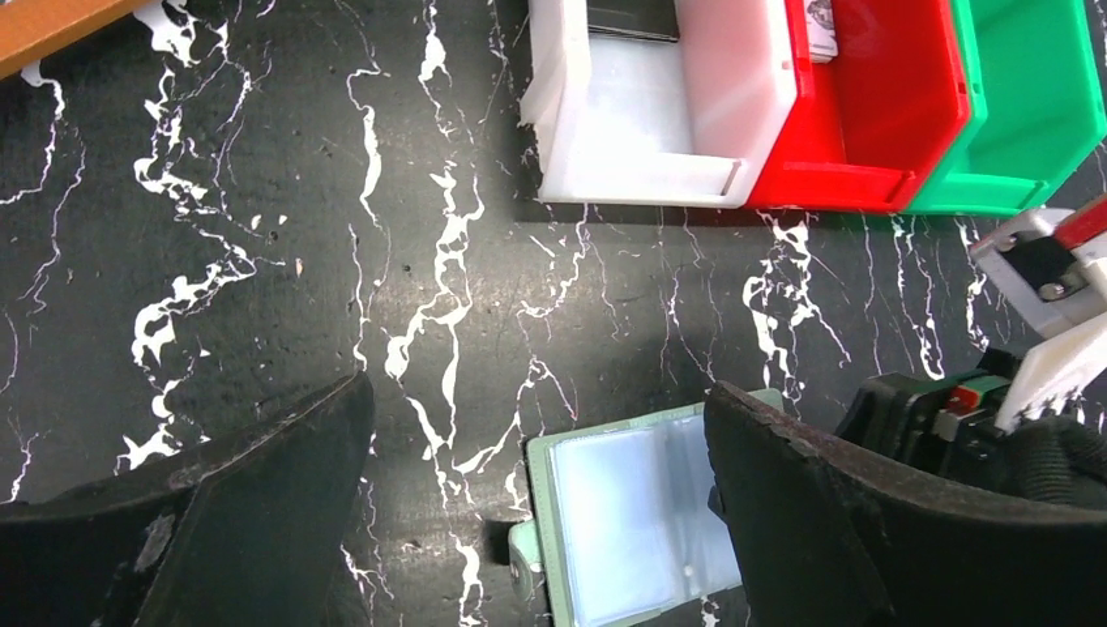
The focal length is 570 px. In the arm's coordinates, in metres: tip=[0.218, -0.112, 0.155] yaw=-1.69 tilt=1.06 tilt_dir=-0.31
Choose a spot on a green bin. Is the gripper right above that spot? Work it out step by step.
Green bin: at (1035, 127)
Spot straight below the gripper: (446, 394)
Error right in the image ≈ 0.386 m
Error up in the image ≈ 0.181 m
Image right, in the arm's axes = (cos(yaw), sin(yaw)) = (cos(-1.69), sin(-1.69)) = (-0.119, -0.993)
Image up, in the arm's axes = (-sin(yaw), cos(yaw)) = (0.993, -0.119)
Move = error right × image right + error up × image up = 0.386 × (-0.119, -0.993) + 0.181 × (0.993, -0.119) = (0.134, -0.405) m
Target = tip + move = (0.218, -0.112) + (0.134, -0.405) = (0.352, -0.517) m
Distance to move = √(0.134² + (-0.405)²) = 0.427 m
Lined up (within 0.02 m)? 0.427 ≥ 0.02, so no
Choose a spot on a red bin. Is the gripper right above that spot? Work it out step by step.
Red bin: at (877, 118)
Spot straight below the gripper: (446, 394)
Error right in the image ≈ 0.265 m
Error up in the image ≈ 0.177 m
Image right, in the arm's axes = (cos(yaw), sin(yaw)) = (cos(-1.69), sin(-1.69)) = (-0.119, -0.993)
Image up, in the arm's axes = (-sin(yaw), cos(yaw)) = (0.993, -0.119)
Move = error right × image right + error up × image up = 0.265 × (-0.119, -0.993) + 0.177 × (0.993, -0.119) = (0.144, -0.284) m
Target = tip + move = (0.218, -0.112) + (0.144, -0.284) = (0.362, -0.396) m
Distance to move = √(0.144² + (-0.284)²) = 0.318 m
Lined up (within 0.02 m)? 0.318 ≥ 0.02, so no
